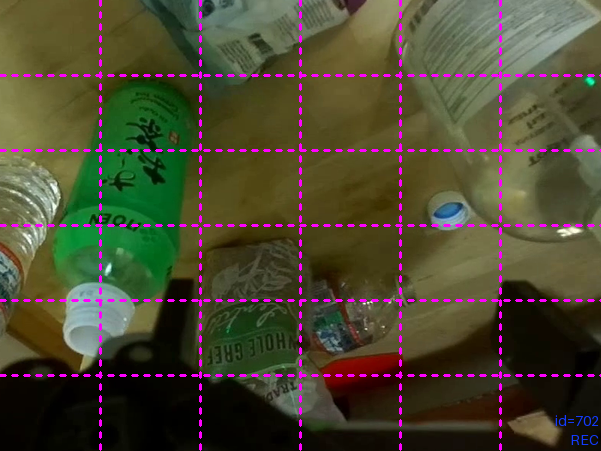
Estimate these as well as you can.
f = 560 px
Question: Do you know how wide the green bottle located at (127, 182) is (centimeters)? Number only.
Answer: 6.1

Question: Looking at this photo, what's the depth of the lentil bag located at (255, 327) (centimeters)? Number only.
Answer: 39.2

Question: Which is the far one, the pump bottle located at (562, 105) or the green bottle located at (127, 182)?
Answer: green bottle

